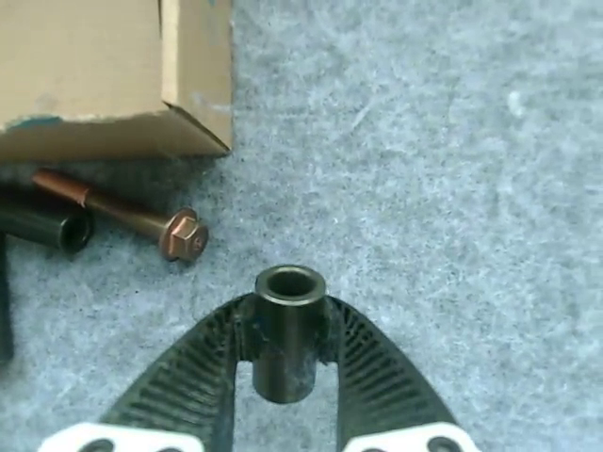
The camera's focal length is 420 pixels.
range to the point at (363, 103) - 16 cm
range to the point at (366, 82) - 16 cm
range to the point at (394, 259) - 15 cm
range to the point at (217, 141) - 15 cm
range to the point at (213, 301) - 16 cm
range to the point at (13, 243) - 17 cm
